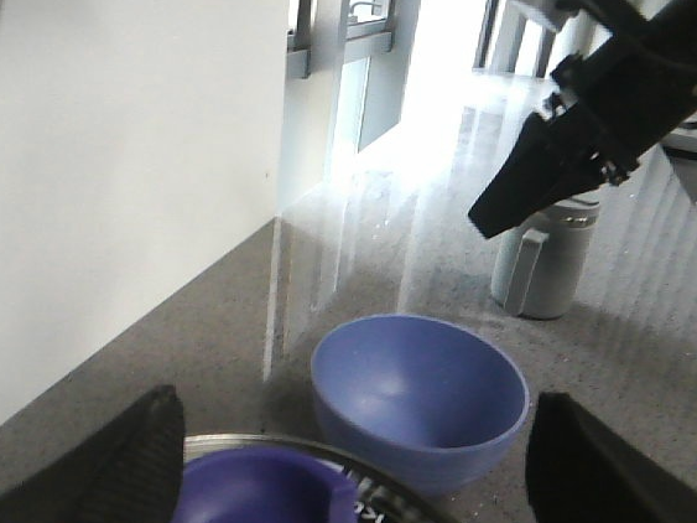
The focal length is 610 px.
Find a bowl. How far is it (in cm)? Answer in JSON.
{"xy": [417, 388], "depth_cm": 46.8}
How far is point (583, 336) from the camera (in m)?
0.61
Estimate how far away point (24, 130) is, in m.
0.37
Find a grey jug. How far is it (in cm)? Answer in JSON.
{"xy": [545, 258], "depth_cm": 60.1}
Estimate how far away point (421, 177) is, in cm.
99.8
